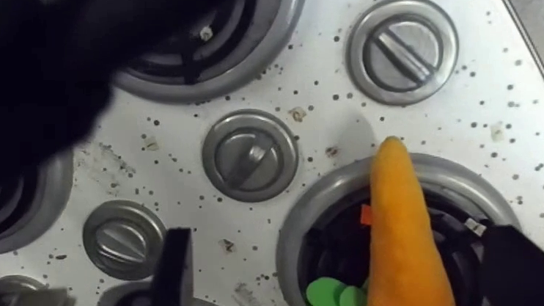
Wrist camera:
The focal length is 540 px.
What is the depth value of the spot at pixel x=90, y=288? Roughly 34.5 centimetres.
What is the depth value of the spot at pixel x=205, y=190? Roughly 31.5 centimetres.
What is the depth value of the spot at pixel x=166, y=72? Roughly 28.5 centimetres.
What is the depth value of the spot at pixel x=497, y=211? Roughly 29.1 centimetres.
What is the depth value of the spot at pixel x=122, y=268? Roughly 33.4 centimetres.
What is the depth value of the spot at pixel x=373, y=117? Roughly 29.2 centimetres.
